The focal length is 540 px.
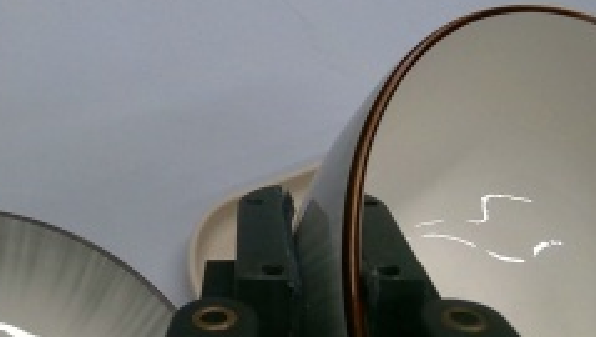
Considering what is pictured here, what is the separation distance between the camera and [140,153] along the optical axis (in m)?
0.233

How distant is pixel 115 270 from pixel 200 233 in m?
0.043

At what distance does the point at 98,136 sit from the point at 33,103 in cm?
3.2

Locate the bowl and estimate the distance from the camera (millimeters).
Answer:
[569, 213], 126 millimeters

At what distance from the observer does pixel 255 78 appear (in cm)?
28.5

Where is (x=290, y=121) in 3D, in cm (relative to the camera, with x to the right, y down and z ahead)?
(-0.4, -2.3, 27.5)

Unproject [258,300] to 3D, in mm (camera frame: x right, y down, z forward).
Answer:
(-5, 18, 72)

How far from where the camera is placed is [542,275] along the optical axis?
13.0 centimetres

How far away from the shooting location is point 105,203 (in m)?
0.213

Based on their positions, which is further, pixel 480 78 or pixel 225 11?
pixel 225 11

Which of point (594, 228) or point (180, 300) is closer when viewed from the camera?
point (594, 228)

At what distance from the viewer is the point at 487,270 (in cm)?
13.6

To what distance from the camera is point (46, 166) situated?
214 mm

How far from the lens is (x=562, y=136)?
0.393ft

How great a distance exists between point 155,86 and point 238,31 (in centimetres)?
6.6

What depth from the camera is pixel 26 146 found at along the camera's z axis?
0.216 m

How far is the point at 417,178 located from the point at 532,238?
30 mm

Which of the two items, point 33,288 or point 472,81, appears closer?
point 472,81
